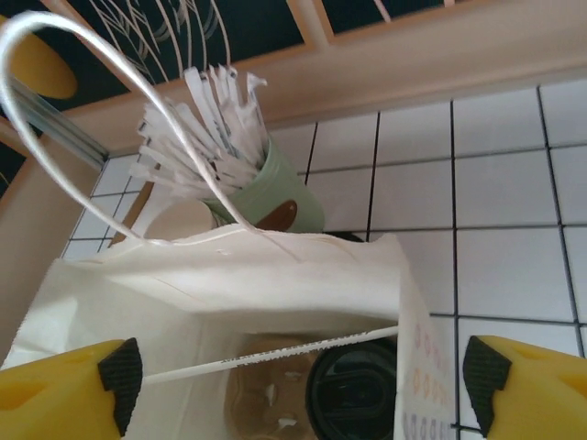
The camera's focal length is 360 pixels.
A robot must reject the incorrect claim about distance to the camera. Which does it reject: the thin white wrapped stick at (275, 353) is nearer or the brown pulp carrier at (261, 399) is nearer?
The brown pulp carrier is nearer

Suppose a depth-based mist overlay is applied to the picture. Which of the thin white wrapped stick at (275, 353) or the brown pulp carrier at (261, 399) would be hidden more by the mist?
The brown pulp carrier

